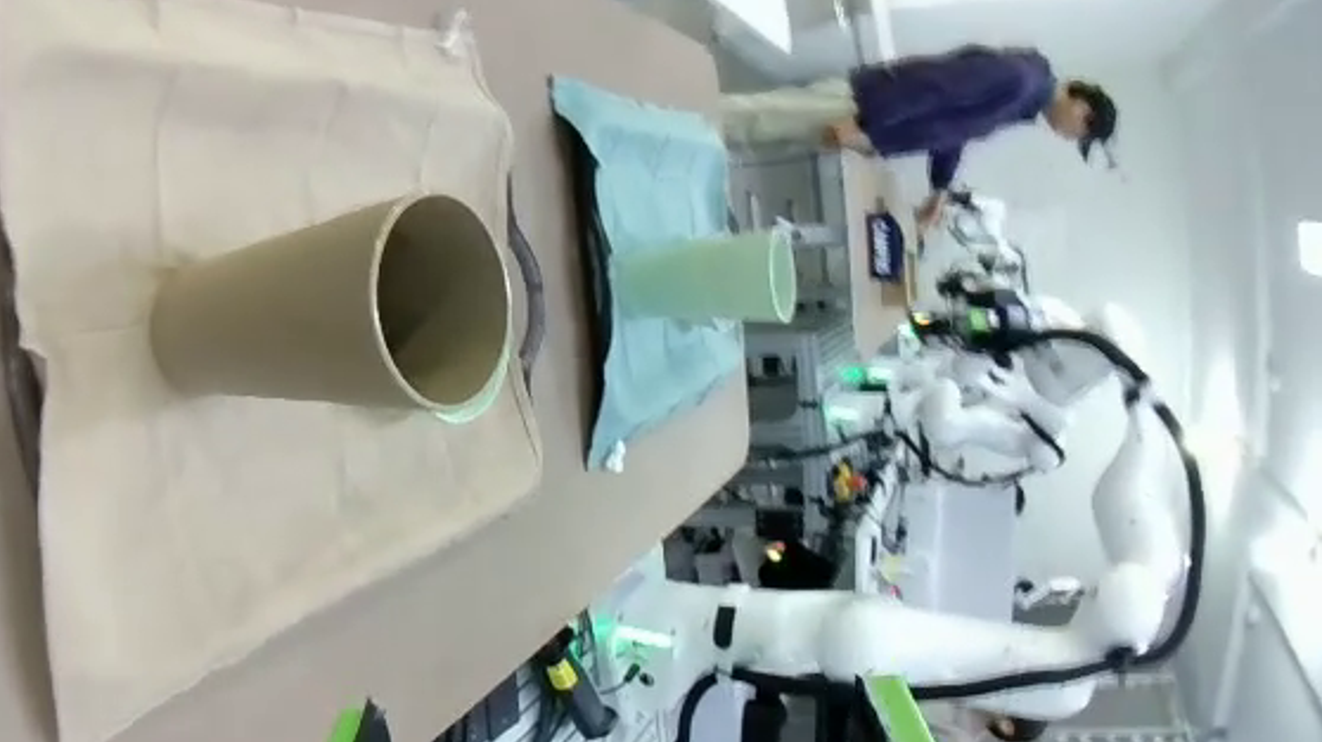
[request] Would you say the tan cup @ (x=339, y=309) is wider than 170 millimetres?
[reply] no
